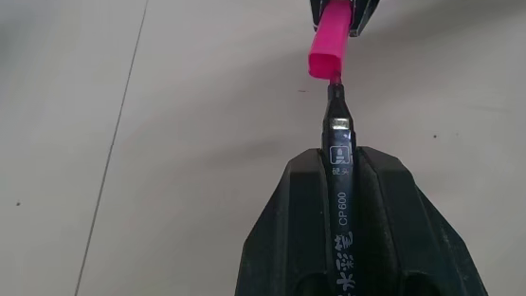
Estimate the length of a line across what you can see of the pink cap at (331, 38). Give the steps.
Physical size ≈ 1.0 cm
Opposite edges: (315, 35), (346, 41)
Size in pixels = √((346 - 315)² + (41 - 35)²) = 32 px
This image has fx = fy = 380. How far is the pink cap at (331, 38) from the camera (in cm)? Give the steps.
Distance = focal length × physical size / size in pixels = 380 × 1.0 / 32 = 11.9 cm
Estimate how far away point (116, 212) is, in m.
0.26
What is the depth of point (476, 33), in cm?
26.7
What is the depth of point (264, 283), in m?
0.06
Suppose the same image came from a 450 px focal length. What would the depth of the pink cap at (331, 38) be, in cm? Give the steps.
Distance = focal length × physical size / size in pixels = 450 × 1.0 / 32 = 14.1 cm
